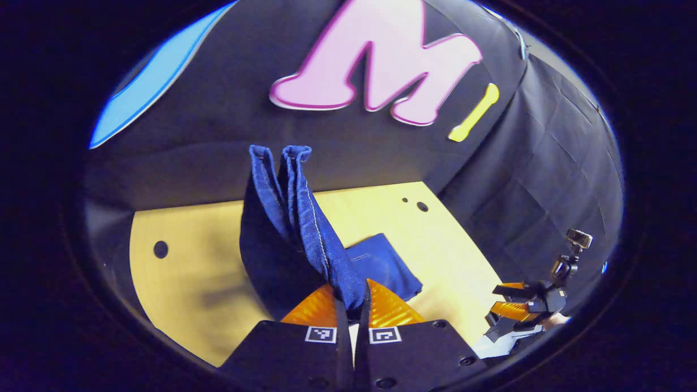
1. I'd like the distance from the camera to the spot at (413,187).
approximately 75 cm
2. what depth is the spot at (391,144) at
approximately 41 cm
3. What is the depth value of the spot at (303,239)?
approximately 10 cm
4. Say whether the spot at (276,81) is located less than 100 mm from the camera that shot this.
no
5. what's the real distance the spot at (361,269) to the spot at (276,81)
approximately 45 cm
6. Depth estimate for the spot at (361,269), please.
approximately 41 cm
